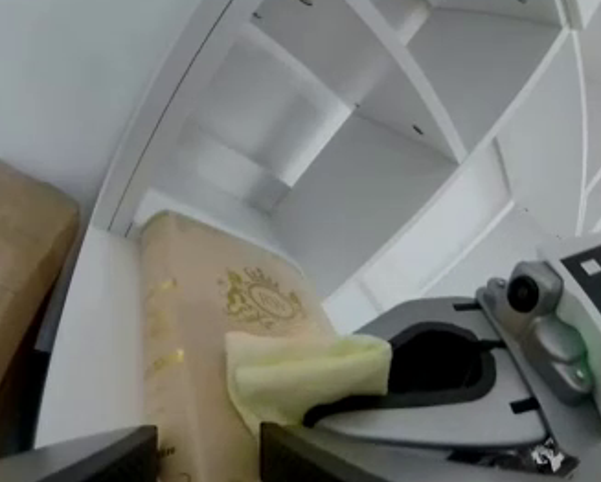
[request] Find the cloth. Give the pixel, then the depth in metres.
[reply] (300, 374), 0.099 m
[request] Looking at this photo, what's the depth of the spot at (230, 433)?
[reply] Approx. 0.093 m.
